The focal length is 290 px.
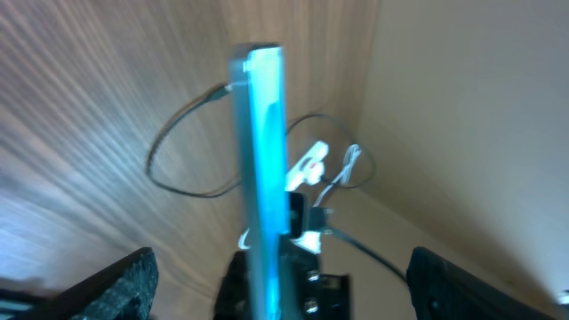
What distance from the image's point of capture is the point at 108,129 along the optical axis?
0.291m

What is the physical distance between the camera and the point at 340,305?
0.210m

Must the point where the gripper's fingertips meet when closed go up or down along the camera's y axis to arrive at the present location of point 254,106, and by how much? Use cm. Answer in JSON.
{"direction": "up", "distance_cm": 5.4}

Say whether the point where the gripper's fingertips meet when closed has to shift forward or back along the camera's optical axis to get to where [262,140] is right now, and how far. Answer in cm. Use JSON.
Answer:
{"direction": "forward", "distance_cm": 2.4}

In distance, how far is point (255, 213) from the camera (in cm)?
13.0

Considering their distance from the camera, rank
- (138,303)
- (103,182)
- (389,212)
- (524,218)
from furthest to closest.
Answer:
(389,212), (524,218), (103,182), (138,303)

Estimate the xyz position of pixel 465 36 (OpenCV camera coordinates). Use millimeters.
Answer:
(335, -230, 529)

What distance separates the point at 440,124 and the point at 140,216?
67.1 centimetres

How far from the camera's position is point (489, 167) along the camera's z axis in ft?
2.253

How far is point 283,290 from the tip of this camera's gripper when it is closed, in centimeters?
7.1

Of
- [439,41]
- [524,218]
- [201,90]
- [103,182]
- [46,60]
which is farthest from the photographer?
[524,218]

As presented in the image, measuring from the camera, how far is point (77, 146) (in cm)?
27.5

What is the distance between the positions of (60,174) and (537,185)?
2.819 feet

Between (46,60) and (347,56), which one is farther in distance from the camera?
(347,56)

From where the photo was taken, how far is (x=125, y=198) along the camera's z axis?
0.355 meters

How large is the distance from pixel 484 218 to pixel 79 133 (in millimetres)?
948

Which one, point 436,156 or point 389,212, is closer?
point 436,156

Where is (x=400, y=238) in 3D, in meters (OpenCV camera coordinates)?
(0.404, 0.273, 1.004)

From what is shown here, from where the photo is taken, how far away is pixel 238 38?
35.7cm

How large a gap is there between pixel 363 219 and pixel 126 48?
962 mm

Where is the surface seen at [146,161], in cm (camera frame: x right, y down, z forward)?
(-16.8, 0.1, 34.8)

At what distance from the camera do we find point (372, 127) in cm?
86.5

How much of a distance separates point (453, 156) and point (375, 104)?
0.241m

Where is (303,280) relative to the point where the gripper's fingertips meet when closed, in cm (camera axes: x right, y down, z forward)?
(1.3, 4.1, 8.5)

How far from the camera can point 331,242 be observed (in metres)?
1.023

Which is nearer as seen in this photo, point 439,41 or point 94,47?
point 94,47

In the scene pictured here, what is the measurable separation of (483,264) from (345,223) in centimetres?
46.0
